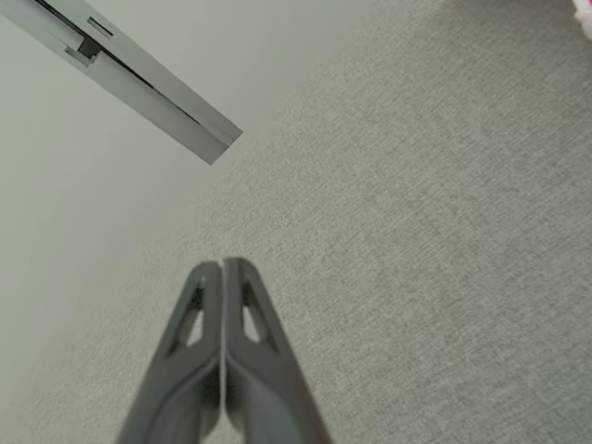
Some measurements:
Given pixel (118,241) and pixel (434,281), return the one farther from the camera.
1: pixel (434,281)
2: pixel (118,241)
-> 2
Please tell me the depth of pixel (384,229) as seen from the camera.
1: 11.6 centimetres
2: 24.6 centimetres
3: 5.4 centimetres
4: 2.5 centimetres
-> 2
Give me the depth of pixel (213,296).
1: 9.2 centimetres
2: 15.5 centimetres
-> 1
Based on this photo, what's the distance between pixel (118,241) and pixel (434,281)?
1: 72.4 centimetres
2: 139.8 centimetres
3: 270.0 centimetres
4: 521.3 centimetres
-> 1
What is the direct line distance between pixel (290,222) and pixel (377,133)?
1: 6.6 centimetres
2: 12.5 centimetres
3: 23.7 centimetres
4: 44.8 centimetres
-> 1
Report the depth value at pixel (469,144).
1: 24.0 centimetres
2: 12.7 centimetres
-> 1
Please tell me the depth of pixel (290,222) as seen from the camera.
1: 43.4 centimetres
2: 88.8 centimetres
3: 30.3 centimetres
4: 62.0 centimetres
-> 3
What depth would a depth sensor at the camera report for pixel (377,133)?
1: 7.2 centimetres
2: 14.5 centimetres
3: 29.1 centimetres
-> 3
